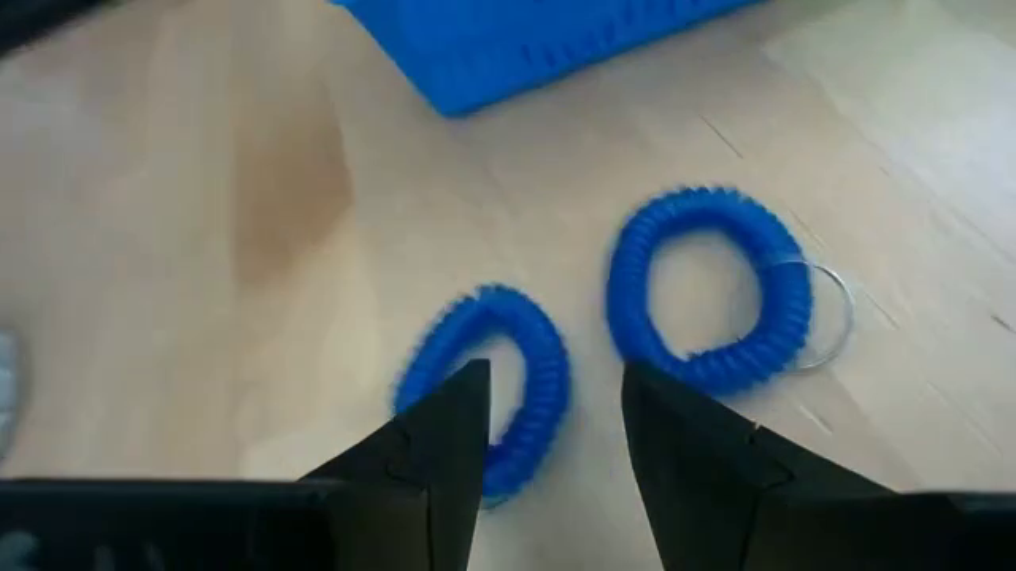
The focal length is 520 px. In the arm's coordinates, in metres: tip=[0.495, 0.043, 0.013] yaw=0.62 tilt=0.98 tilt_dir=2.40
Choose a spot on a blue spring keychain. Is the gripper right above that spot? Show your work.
Blue spring keychain: at (546, 386)
Where the gripper would land: (568, 395)
Gap right in the image ≈ -0.005 m
Gap up in the image ≈ 0.002 m
Image right, in the arm's axes = (cos(yaw), sin(yaw)) = (cos(0.62), sin(0.62)) = (0.814, 0.581)
Image up, in the arm's axes = (-sin(yaw), cos(yaw)) = (-0.581, 0.814)
Move = gap right × image right + gap up × image up = -0.005 × (0.814, 0.581) + 0.002 × (-0.581, 0.814) = (-0.005, -0.001) m
New position = tip + move = (0.495, 0.043) + (-0.005, -0.001) = (0.490, 0.042) m
Length of the move = √((-0.005)² + (-0.001)²) = 0.005 m
Lined up (within 0.02 m)? 0.005 < 0.02, so yes
